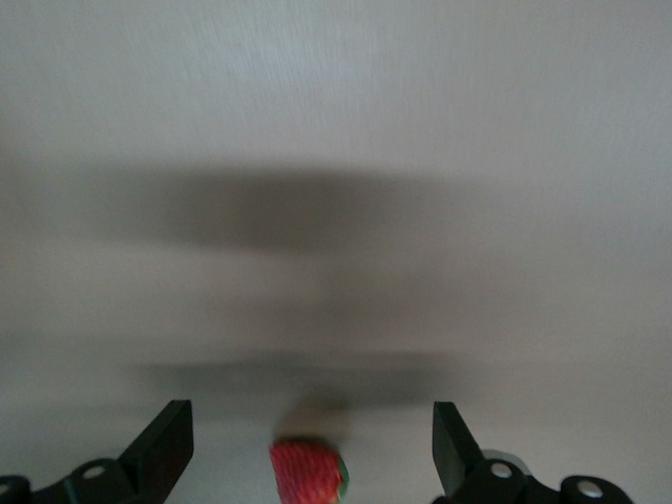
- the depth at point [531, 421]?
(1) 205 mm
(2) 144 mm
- 1
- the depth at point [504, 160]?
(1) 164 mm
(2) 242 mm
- 1
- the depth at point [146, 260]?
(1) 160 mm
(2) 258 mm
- 1
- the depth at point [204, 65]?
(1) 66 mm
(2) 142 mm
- 2
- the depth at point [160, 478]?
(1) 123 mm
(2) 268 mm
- 1
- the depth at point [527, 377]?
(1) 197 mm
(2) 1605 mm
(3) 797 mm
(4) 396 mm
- 1
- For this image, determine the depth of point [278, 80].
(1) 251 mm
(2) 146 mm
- 2
